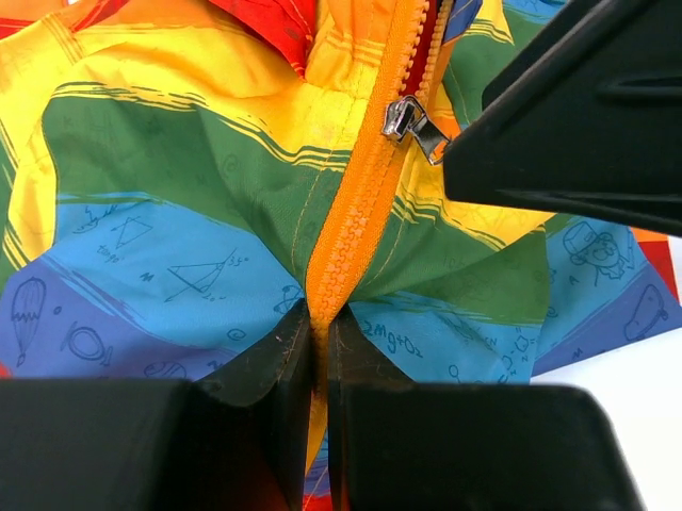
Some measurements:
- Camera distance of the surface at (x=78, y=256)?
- The depth is 6.9 in.
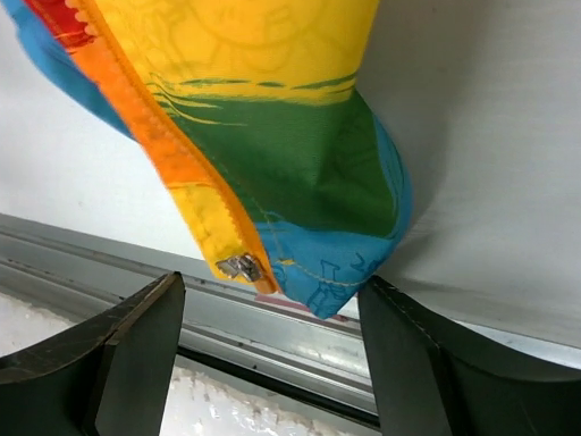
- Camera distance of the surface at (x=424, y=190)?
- The depth is 5.0 in.
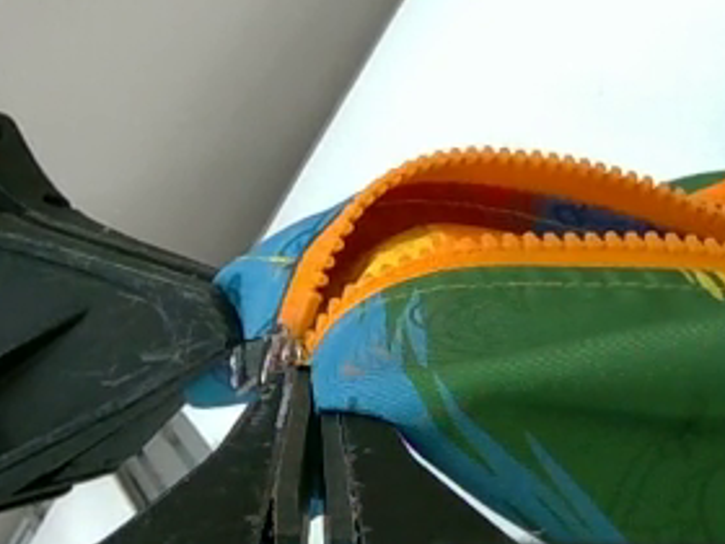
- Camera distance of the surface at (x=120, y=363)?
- The depth is 7.8 in.
